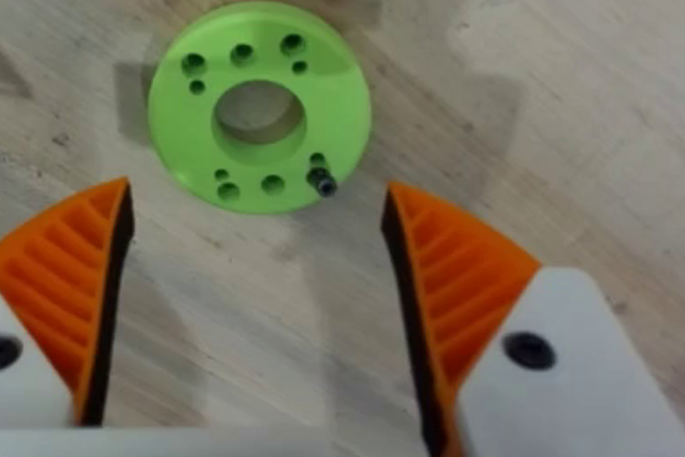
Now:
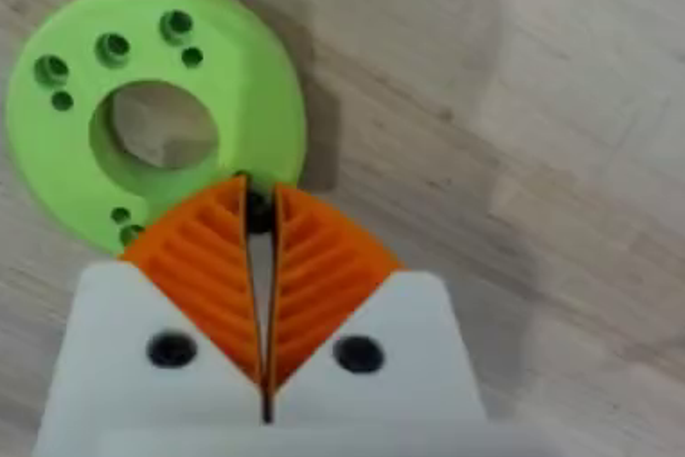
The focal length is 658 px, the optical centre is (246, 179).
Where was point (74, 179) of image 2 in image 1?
[197, 138]
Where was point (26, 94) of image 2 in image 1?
[171, 77]
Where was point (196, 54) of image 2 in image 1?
[303, 66]
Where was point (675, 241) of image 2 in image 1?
[608, 239]
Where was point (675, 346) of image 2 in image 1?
hidden
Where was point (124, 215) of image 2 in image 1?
[225, 174]
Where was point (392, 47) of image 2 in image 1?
[440, 73]
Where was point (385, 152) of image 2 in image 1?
[418, 147]
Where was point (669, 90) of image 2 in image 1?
[624, 132]
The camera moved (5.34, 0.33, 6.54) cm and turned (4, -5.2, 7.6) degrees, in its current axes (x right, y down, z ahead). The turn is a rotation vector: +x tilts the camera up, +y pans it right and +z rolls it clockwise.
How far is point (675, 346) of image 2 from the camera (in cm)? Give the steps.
Match in image 1: hidden, so can't triangulate
Depth ≈ 23.9 cm
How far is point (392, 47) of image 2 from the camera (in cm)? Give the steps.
Match in image 1: (440, 73)
Lens distortion: small
Without the rotation = (440, 73) rotated by (-4, 5.2, -7.6) degrees = (491, 88)
Parallax in x = 491 - 392 = 99 px
Pixels from centre = 491 - 246 = 245 px
Depth = (focal length · move right - pixels from centre · move ahead) / parallax = (658 · 5.34 - 245 · 6.54) / 99 = (3513.72 - 1602.3) / 99 = 1911.42 / 99 = 19.3 cm
